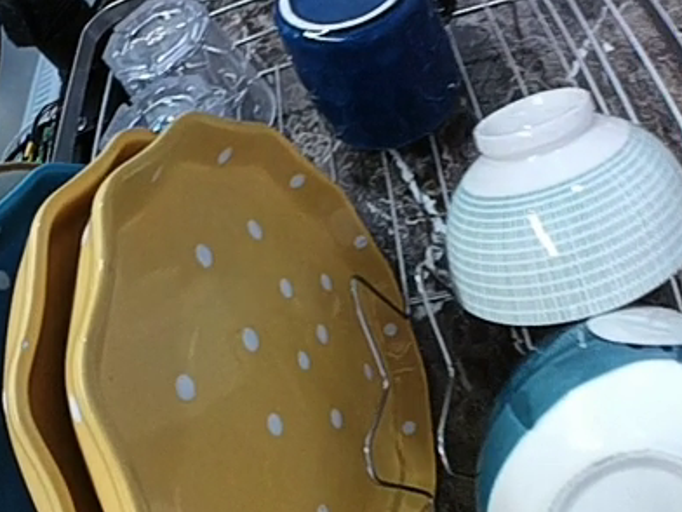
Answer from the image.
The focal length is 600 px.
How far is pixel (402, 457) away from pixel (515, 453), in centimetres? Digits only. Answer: 9.0
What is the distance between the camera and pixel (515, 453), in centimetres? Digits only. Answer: 16.8
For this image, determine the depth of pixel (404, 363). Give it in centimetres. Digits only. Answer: 27.4
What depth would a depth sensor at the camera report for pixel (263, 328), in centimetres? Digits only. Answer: 20.6
